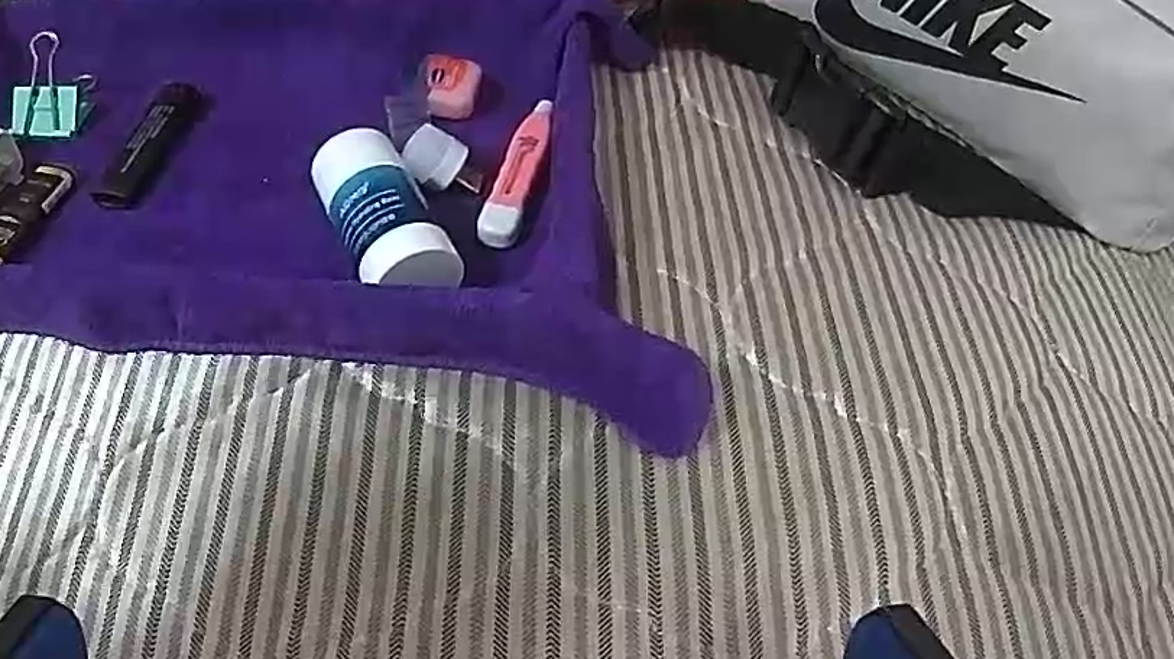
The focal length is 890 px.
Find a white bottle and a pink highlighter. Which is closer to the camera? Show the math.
White bottle: at (363, 181), depth ≈ 32.9 cm
Pink highlighter: at (516, 175), depth ≈ 36.3 cm
Comparison: 32.9 < 36.3
Answer: white bottle
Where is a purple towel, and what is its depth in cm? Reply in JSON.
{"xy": [171, 273], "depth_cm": 30.6}
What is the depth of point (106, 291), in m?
0.306
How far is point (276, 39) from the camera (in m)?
0.434
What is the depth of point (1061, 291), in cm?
34.8
